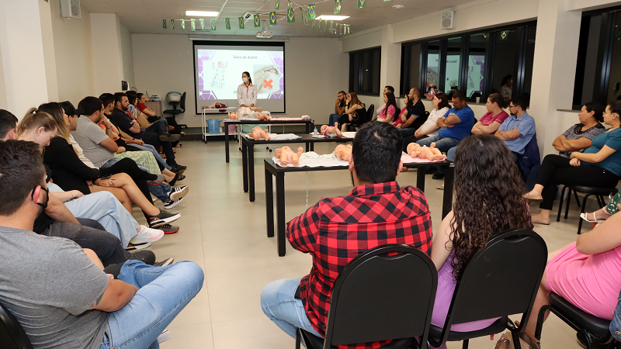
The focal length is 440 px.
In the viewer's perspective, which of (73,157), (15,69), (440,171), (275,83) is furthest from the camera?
(275,83)

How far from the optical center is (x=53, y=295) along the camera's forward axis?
4.05 ft

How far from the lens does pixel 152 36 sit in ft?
37.4

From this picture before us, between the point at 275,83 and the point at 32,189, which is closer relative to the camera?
the point at 32,189

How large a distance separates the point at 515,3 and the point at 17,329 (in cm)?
665

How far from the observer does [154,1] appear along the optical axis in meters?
6.78

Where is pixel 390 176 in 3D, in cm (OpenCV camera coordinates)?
(29, 1, 157)

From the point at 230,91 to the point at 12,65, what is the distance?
7952mm

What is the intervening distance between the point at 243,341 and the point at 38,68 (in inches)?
147

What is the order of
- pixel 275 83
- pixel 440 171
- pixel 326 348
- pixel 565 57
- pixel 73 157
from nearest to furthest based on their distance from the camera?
pixel 326 348 → pixel 73 157 → pixel 565 57 → pixel 440 171 → pixel 275 83

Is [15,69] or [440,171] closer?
[15,69]

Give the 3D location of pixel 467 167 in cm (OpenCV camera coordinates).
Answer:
(58, -2, 161)

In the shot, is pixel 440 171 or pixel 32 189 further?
pixel 440 171

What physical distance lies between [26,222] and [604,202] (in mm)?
5048

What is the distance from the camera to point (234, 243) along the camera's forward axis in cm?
364

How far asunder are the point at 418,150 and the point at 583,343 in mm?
2047

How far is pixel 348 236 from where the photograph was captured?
1.41m

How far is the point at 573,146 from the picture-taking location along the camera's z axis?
423 cm

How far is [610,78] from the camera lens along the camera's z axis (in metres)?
5.20

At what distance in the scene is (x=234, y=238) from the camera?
375 centimetres

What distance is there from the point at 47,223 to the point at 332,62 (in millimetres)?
11212

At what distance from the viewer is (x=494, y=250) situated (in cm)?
146

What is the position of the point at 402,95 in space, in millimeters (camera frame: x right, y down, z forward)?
(2064, -1785, 9828)
